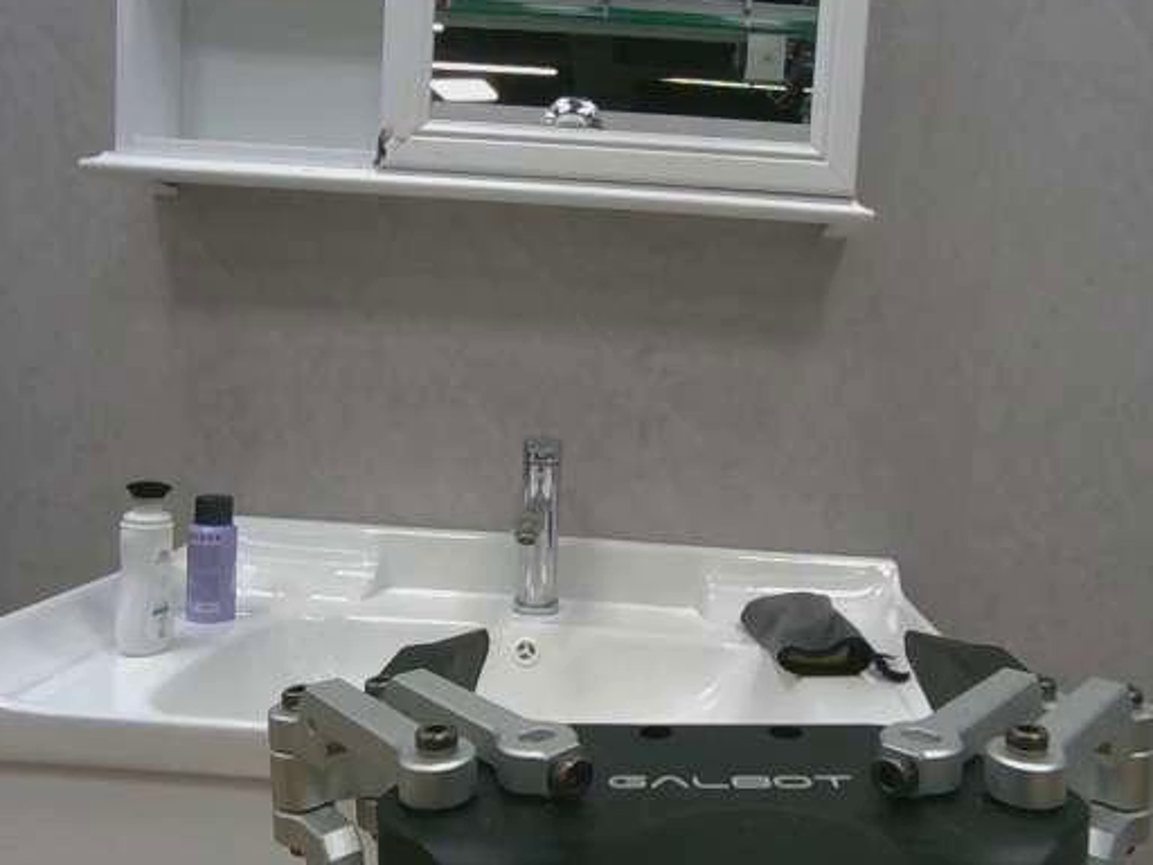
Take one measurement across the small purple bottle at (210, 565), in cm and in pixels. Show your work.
Physical size ~ 11.9 cm
Opposite edges: (210, 496), (210, 625)
Apparent size = 625 - 496 = 129 px
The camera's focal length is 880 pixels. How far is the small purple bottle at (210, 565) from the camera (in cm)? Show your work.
Distance from the camera = focal length * physical size / apparent size = 880 * 11.9 / 129 = 81.2 cm
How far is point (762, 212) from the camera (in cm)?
83.9
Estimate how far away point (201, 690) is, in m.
0.70
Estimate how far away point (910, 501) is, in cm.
96.9
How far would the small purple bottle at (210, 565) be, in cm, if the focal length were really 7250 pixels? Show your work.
Distance from the camera = focal length * physical size / apparent size = 7250 * 11.9 / 129 = 668.8 cm
